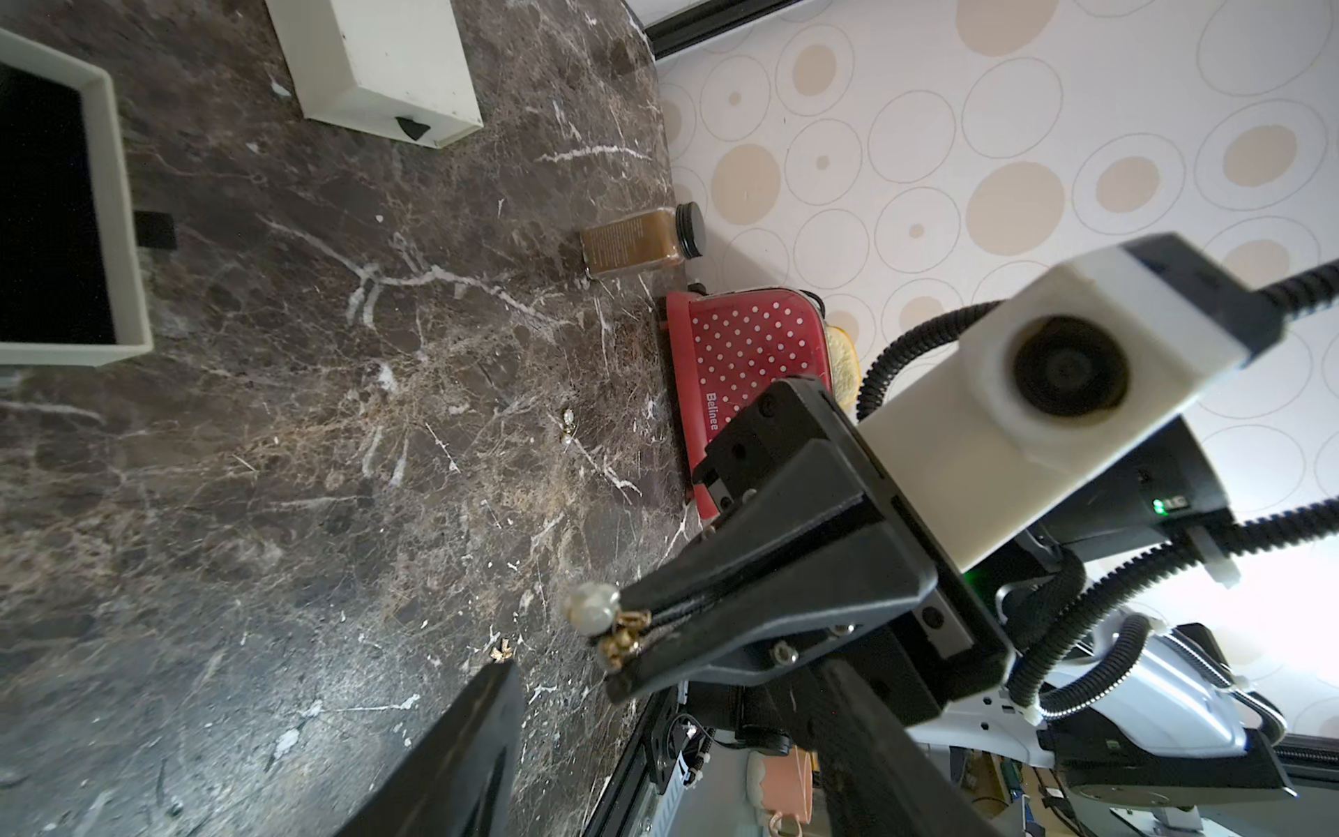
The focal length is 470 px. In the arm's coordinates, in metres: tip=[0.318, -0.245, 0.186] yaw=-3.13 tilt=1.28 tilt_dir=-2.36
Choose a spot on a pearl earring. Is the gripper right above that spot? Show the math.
Pearl earring: at (594, 608)
Where the gripper would land: (655, 682)
Offset right in the image ≈ -0.011 m
Offset up in the image ≈ 0.014 m
Image right, in the arm's axes = (cos(yaw), sin(yaw)) = (cos(-3.13), sin(-3.13)) = (-1.000, -0.012)
Image up, in the arm's axes = (-sin(yaw), cos(yaw)) = (0.012, -1.000)
Move = offset right · image right + offset up · image up = -0.011 · (-1.000, -0.012) + 0.014 · (0.012, -1.000) = (0.011, -0.014) m
Target = tip + move = (0.318, -0.245) + (0.011, -0.014) = (0.329, -0.259) m
Distance to move = √(0.011² + (-0.014)²) = 0.018 m
Lined up (within 0.02 m)? 0.018 < 0.02, so yes
